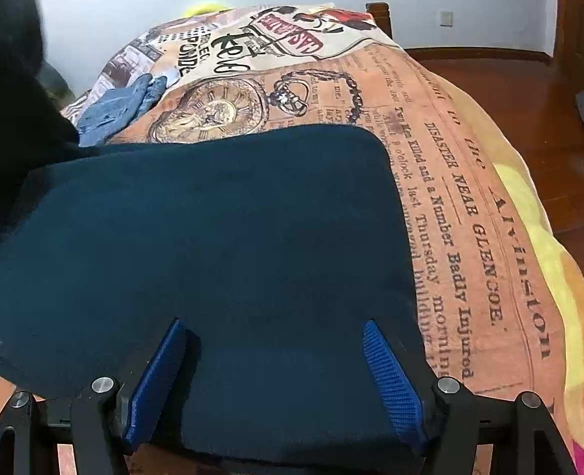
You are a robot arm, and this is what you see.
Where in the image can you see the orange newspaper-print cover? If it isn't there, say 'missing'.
(480, 195)

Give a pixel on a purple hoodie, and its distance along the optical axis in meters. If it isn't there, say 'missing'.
missing

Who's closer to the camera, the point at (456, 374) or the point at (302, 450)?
The point at (302, 450).

